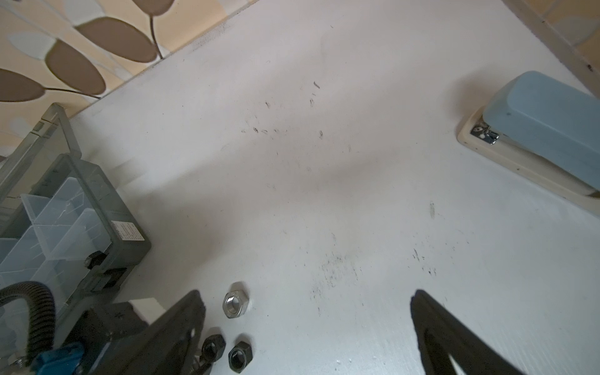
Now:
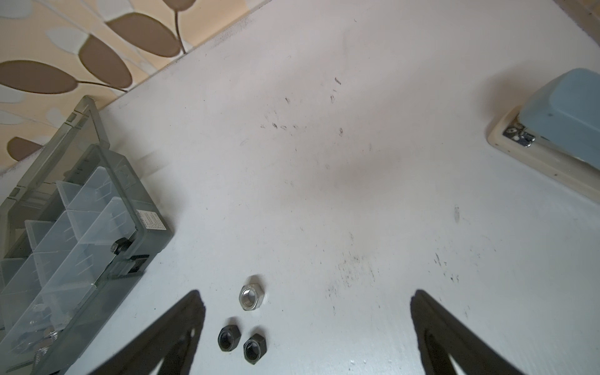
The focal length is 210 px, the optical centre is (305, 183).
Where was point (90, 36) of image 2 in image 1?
[58, 40]
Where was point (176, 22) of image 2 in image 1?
[152, 27]
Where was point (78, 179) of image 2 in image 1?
[46, 191]
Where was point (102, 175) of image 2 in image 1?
[73, 186]
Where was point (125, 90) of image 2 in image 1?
[97, 97]
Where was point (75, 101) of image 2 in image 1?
[42, 108]
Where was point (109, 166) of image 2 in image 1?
[81, 176]
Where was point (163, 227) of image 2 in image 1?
[141, 237]
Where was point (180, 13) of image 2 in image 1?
[155, 18]
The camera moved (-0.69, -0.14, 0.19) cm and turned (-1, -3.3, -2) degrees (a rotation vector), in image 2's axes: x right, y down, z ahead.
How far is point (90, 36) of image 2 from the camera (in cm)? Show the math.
In image 1: (58, 40)
Lens distortion: small, but non-square pixels can throw off triangulation
Depth ≈ 35.3 cm
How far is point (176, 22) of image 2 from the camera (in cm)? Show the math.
In image 1: (152, 27)
Lens distortion: small, but non-square pixels can throw off triangulation
Depth ≈ 37.1 cm
